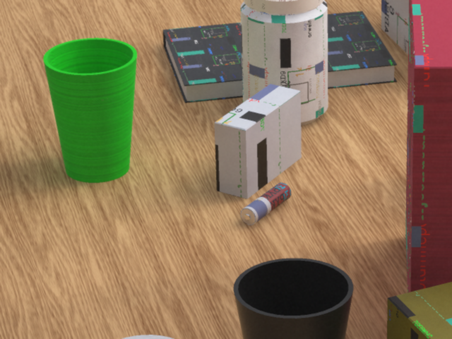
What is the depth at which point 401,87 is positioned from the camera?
1.678m

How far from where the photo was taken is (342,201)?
1491mm

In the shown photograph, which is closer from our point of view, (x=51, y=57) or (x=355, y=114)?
(x=51, y=57)

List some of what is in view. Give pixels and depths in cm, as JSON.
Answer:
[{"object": "box", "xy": [258, 140], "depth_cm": 149.2}, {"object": "cup", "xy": [93, 105], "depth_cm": 149.3}]

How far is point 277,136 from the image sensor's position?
4.979ft

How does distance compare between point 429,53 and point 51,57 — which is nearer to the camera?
point 429,53

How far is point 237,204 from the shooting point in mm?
1492

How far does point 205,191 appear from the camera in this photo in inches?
59.55

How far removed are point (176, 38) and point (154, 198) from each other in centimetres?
28.1

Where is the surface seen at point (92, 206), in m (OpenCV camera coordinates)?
(-0.104, 0.029, 1.496)

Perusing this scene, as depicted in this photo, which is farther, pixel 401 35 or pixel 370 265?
pixel 401 35

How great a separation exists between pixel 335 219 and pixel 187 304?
163 millimetres

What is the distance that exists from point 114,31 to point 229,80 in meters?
0.192

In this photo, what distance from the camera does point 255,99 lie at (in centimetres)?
152.0

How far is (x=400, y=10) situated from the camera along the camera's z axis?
5.716 ft

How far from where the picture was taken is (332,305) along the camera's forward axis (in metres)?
1.247

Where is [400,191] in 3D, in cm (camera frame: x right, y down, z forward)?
(13.6, 1.7, 150.3)

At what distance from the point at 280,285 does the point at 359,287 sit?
0.131m
